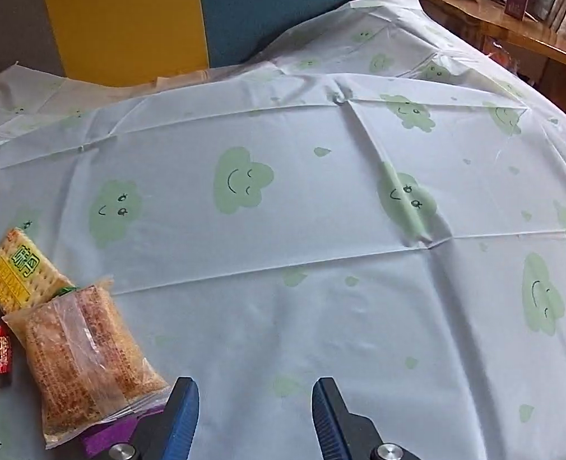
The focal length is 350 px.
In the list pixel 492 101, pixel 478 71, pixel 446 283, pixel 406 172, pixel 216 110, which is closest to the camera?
pixel 446 283

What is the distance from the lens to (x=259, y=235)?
0.224 meters

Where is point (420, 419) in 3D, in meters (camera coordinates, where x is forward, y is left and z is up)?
(0.150, -0.075, -0.095)

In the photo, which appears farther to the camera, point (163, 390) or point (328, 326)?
point (328, 326)

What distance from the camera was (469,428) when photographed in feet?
0.474

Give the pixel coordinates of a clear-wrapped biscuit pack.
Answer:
(83, 352)

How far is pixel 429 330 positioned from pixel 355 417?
11.8cm

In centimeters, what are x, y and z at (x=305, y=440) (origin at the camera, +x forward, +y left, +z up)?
(14.5, -1.3, -10.2)

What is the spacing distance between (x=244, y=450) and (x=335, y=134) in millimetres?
248

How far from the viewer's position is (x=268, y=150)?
276 millimetres

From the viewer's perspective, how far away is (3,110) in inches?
19.25

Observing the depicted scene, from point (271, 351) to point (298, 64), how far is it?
23.47 inches

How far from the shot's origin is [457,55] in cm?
45.3

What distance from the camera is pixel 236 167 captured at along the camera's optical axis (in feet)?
0.866

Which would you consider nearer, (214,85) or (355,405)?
(355,405)

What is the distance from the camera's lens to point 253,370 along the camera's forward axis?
16.9cm

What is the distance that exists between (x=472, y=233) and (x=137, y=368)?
0.235m

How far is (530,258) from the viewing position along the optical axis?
8.45 inches
